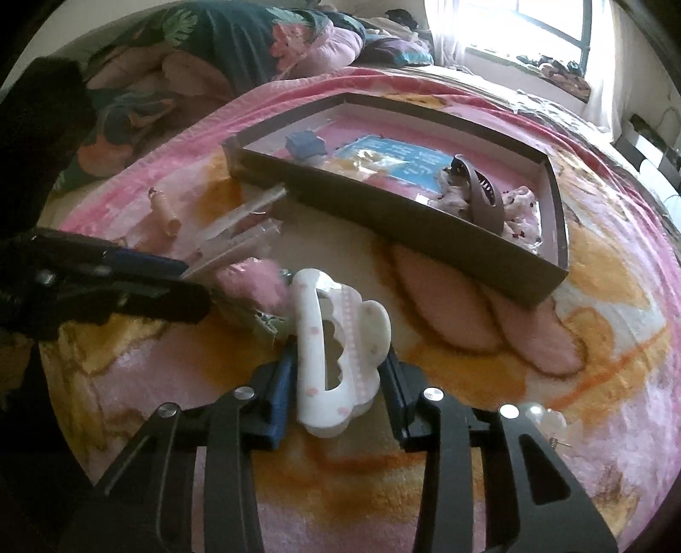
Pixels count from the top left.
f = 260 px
Would a hand coming straight in from the left edge of the frame pass the white clip at (x=360, y=323)'s horizontal position before reaching the pink fluffy clip at (x=256, y=281)'s? Return JSON. Answer: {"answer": "no"}
Numbering them 1 and 2 from the left in this photo, which gets number 1, the pink fluffy clip at (x=256, y=281) or the white clip at (x=360, y=323)? Return JSON. Answer: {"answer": "the pink fluffy clip"}
